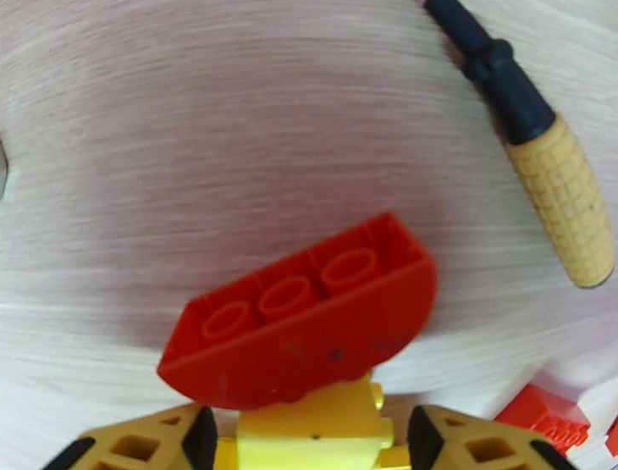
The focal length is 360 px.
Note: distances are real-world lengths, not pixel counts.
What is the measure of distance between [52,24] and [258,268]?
3.95 inches

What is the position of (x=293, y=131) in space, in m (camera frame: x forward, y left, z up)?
(0.084, 0.004, 0.025)

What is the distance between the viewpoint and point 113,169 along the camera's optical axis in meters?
0.084

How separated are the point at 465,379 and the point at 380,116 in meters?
0.098

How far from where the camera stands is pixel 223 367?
6.9 centimetres

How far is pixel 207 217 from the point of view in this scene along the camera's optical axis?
0.091 meters

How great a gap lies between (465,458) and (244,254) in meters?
0.075

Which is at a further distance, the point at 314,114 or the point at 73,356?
the point at 73,356

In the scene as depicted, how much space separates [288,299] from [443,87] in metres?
0.066

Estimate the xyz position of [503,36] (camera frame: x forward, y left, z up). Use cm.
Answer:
(7.6, -5.4, 5.6)

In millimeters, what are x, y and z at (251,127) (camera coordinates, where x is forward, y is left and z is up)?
(84, 14, 26)

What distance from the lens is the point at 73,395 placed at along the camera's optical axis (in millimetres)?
113

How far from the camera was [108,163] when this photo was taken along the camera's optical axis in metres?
0.084

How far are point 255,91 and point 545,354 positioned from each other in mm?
143

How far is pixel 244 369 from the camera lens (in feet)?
0.226

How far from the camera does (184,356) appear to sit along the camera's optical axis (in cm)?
7.3

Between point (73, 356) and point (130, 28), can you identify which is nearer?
point (130, 28)

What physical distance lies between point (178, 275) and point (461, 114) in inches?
3.52

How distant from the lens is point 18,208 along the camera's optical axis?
86mm

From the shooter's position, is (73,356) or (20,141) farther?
(73,356)

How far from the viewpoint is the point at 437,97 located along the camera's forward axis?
8.2 cm
